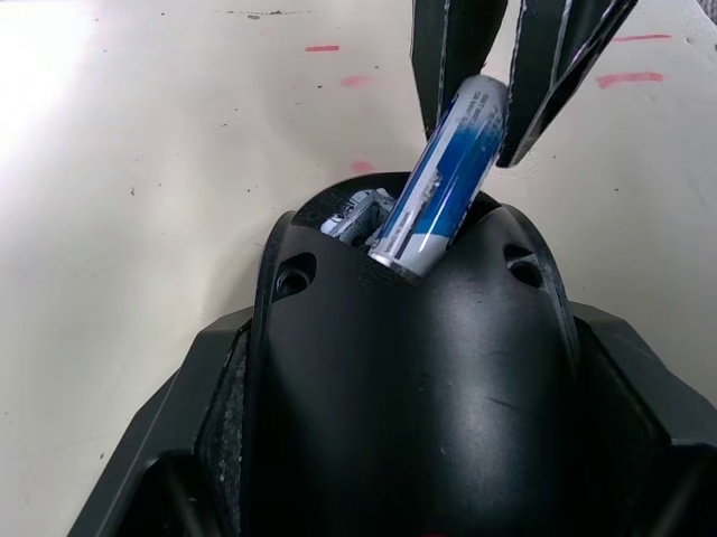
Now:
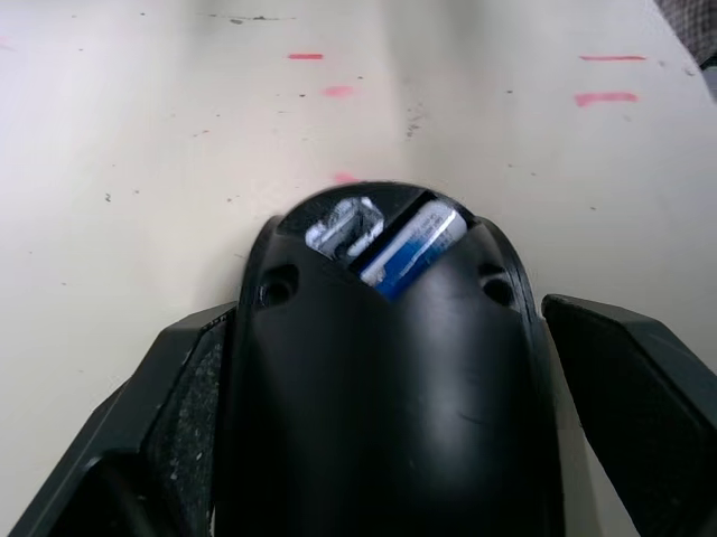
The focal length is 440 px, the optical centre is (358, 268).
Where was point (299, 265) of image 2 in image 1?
[316, 255]
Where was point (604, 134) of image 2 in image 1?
[628, 116]
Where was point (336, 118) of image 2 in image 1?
[354, 108]
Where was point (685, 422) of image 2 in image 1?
on the gripper
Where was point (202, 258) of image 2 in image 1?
[223, 249]
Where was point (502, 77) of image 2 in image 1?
hidden
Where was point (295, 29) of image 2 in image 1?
[311, 22]
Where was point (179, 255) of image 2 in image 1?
[202, 246]
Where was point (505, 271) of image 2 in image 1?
[532, 253]
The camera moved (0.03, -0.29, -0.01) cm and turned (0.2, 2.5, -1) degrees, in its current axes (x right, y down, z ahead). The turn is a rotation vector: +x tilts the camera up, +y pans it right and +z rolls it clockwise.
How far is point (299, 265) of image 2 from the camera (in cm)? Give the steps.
Match in image 1: (316, 255)
Lens distortion: small
Corrected for the turn = (316, 255) rotated by (-0.2, -2.5, 1) degrees = (297, 256)
Parallax in y = 256 - 265 = -9 px, too small to triangulate
Estimated depth ≈ 9.0 cm
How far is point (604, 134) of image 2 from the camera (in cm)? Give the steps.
Match in image 1: (628, 116)
Lens distortion: small
Corrected for the turn = (628, 116) rotated by (-0.2, -2.5, 1) degrees = (604, 126)
Parallax in y = 126 - 134 = -8 px, too small to triangulate
Estimated depth ≈ 13.9 cm
